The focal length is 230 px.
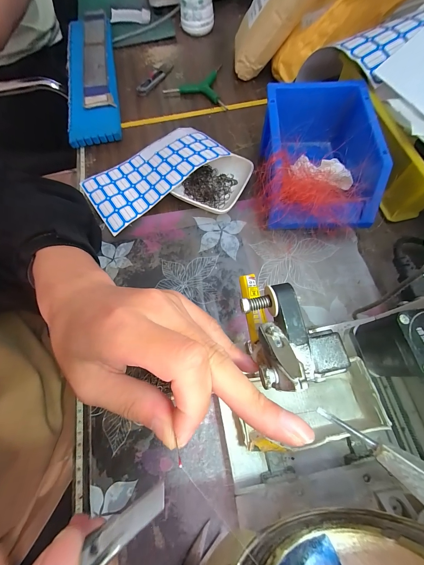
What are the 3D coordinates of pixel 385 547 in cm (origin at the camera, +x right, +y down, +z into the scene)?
(7.5, 11.5, 10.0)

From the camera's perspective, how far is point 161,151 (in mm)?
346

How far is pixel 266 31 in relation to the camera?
0.35 meters

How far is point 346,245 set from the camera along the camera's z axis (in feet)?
0.97

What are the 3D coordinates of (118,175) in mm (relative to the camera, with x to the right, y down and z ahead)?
(-141, -163, 352)

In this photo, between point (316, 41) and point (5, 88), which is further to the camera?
point (5, 88)

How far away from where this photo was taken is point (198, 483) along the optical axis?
8.41 inches

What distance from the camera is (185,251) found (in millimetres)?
299

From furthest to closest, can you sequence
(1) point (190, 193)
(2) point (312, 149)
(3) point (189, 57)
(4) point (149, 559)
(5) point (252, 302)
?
(3) point (189, 57), (2) point (312, 149), (1) point (190, 193), (4) point (149, 559), (5) point (252, 302)

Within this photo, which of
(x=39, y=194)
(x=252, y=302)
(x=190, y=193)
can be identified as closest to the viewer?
(x=252, y=302)

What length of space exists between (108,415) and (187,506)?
0.11 metres

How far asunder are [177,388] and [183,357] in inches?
0.52

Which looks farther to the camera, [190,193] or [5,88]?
[5,88]

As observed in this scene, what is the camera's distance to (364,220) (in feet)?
0.88

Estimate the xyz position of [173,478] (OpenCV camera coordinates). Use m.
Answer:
(-0.036, 0.181, 0.215)

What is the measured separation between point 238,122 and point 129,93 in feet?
0.69

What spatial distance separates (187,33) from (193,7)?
0.04 m

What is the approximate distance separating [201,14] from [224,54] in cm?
8.9

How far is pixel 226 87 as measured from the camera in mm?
444

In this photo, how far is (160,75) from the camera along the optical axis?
1.424ft

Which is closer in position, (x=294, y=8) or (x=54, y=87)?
(x=294, y=8)

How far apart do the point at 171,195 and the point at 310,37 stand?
12.80 inches

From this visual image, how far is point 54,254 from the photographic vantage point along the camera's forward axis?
0.20m
